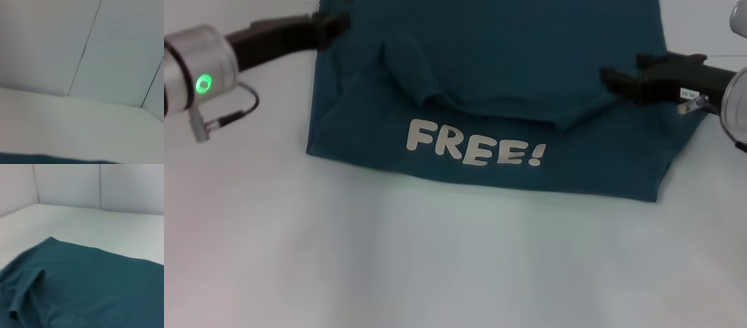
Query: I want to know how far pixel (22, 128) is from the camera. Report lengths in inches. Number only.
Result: 24.7
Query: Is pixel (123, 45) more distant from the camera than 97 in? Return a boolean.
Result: False
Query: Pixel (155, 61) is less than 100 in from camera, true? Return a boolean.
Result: True
